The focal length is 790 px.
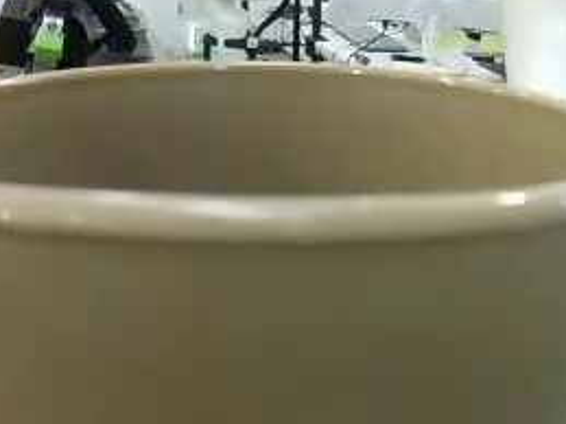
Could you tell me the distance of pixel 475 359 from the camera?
0.182 feet

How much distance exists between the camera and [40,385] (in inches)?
2.12

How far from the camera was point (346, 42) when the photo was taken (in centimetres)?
234.3

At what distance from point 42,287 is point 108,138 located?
0.196 feet

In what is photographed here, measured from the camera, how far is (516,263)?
0.178 feet

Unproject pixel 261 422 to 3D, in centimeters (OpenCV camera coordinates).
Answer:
(-0.1, 1.5, 5.3)

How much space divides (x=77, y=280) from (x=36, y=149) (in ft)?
0.18

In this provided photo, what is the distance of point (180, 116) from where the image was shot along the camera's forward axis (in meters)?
0.11

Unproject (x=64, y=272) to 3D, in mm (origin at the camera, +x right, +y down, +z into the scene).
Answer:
(-14, 4, 51)

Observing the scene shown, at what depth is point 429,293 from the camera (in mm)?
53

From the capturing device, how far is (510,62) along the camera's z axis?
55.7 centimetres

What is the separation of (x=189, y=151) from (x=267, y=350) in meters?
0.07

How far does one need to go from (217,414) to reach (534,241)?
0.03 metres

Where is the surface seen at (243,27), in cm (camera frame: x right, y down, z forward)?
(-10.3, -49.9, 209.6)

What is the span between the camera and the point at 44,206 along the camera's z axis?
0.05m

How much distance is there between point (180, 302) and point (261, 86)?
0.07 metres

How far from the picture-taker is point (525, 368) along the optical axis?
58mm
